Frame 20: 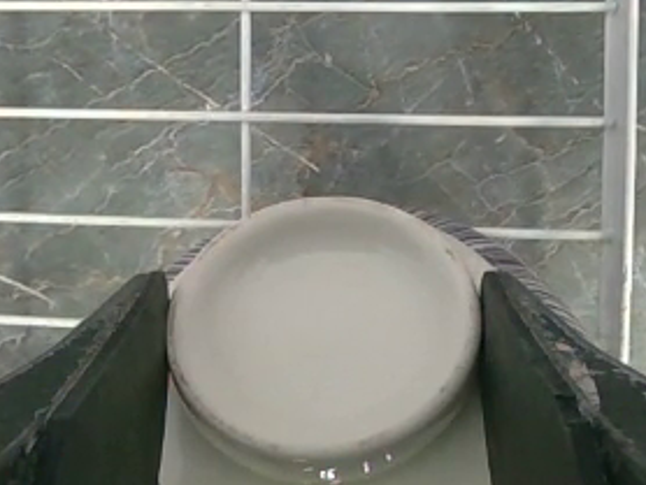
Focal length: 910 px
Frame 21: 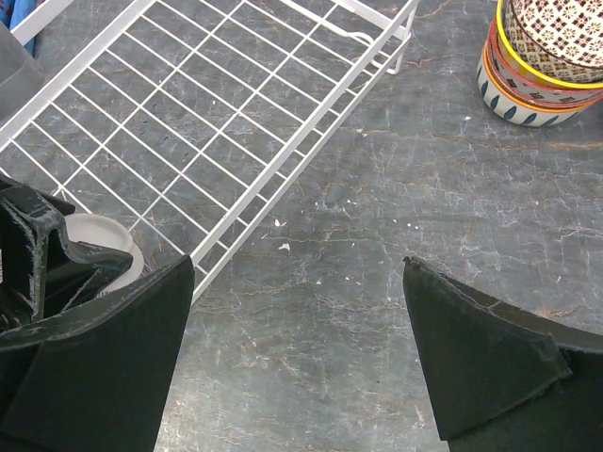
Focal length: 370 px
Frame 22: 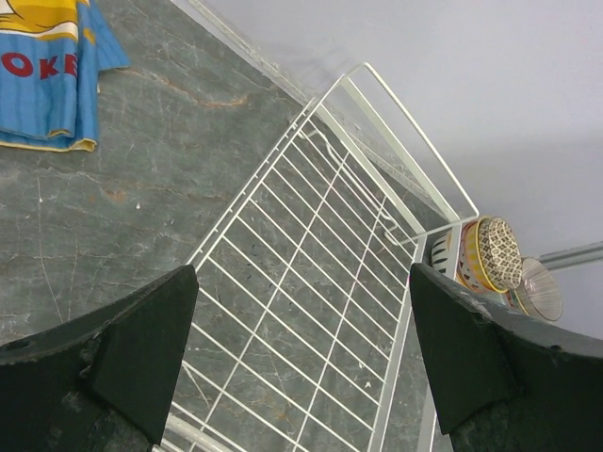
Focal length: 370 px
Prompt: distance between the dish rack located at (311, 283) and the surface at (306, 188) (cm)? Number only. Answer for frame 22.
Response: 12.8

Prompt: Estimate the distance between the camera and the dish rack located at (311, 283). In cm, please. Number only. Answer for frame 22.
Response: 44.0

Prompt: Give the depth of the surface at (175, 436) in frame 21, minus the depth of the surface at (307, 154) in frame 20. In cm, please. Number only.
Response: 4.8

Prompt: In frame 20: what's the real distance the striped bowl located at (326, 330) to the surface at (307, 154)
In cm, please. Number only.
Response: 12.3

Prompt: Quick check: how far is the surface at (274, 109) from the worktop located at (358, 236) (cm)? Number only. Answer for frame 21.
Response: 16.5

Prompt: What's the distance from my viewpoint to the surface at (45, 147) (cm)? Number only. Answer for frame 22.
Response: 29.0

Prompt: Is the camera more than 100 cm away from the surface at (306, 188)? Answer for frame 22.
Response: No

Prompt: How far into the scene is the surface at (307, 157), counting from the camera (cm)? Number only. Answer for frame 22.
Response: 51.1

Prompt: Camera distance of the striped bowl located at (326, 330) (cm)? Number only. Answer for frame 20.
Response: 14.2

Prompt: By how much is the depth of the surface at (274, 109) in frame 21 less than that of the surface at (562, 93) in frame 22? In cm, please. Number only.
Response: 8.5

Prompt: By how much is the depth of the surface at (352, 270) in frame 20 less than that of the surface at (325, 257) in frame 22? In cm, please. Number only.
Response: 32.3

